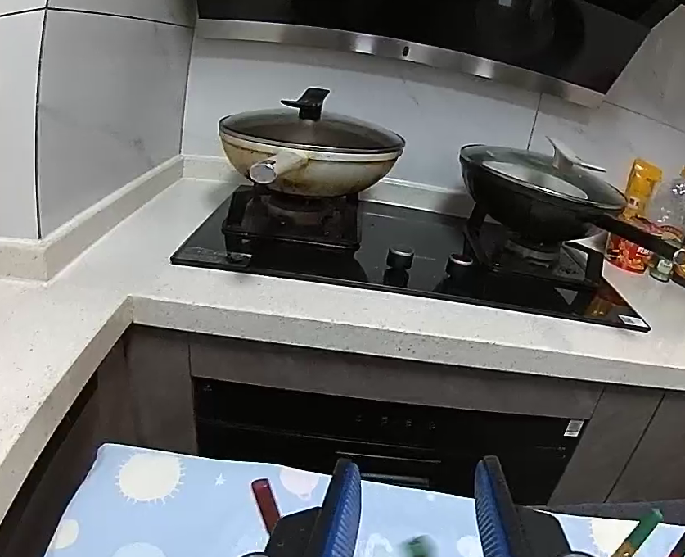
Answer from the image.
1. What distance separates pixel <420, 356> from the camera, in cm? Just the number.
62.8
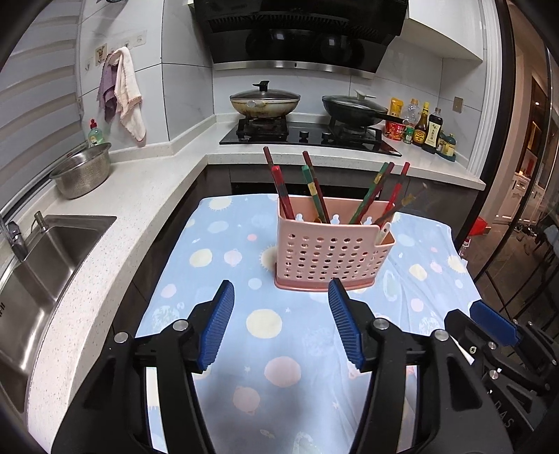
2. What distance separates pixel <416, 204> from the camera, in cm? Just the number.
82.3
